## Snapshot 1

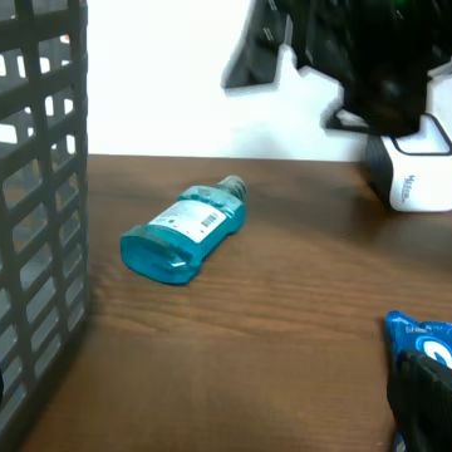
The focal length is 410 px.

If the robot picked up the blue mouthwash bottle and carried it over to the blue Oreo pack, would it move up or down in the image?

Down.

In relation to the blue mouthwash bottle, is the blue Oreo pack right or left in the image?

Right.

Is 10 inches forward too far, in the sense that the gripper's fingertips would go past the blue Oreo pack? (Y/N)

Y.

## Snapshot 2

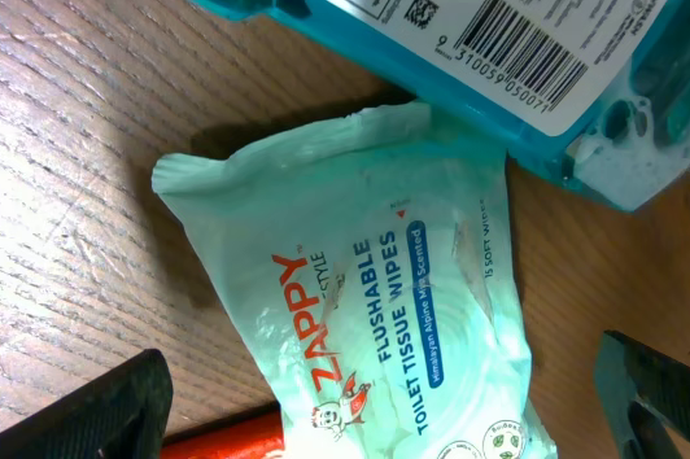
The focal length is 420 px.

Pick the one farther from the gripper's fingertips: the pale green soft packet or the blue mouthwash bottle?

The blue mouthwash bottle.

